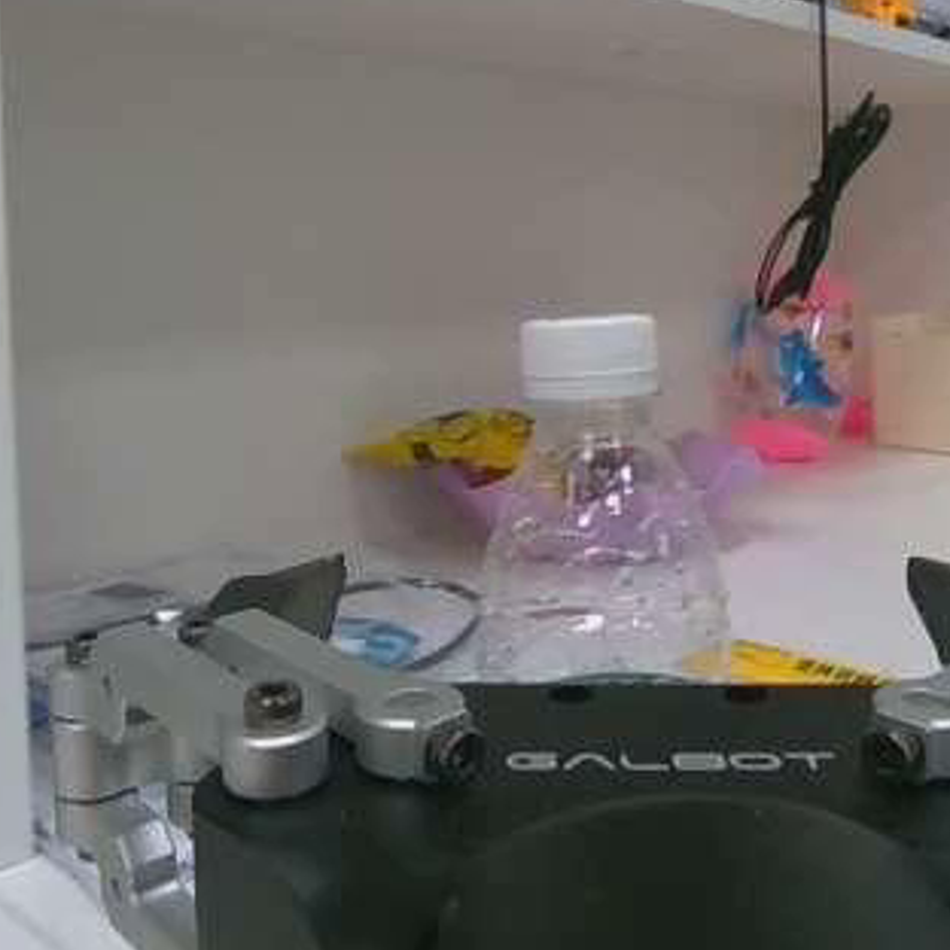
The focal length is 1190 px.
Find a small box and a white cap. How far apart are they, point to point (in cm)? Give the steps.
Small box: at (933, 360), depth ~ 106.6 cm
White cap: at (573, 357), depth ~ 27.1 cm
Offset in the image plane ~ 32.8 cm
Depth offset = 106.6 - 27.1 = 79.5 cm
Total distance = sqrt(offset in the image plane**2 + depth offset**2) = sqrt(32.8**2 + 79.5**2) = 86.0 cm
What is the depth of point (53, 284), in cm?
62.7
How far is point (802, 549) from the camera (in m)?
0.755
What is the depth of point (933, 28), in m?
1.031
